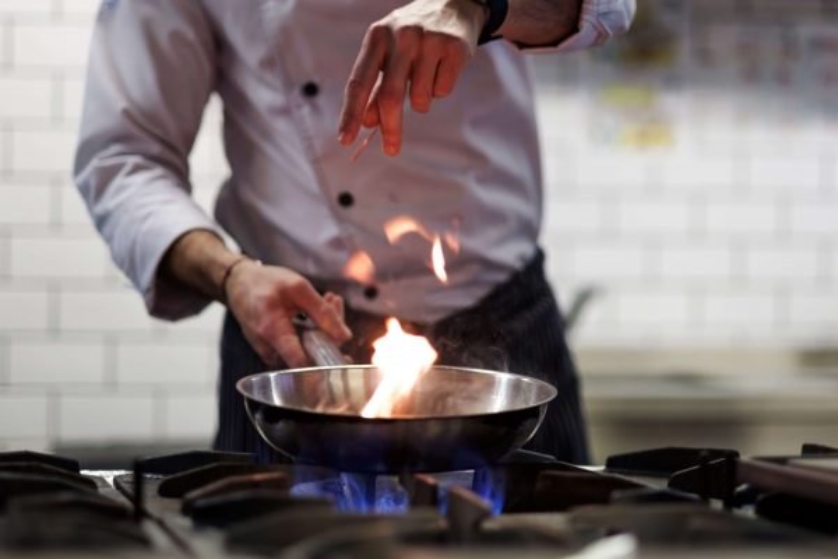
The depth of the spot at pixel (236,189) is 2.41 m.
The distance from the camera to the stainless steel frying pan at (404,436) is 1.65 m.
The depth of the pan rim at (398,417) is 1.70 m.
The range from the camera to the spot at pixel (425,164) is 2.34 m.
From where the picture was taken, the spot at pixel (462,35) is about 1.87 m away.
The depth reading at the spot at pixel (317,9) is 2.30 m.
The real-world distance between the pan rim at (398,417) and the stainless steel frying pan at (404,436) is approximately 0.06 m.
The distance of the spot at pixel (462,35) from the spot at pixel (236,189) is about 0.61 m.
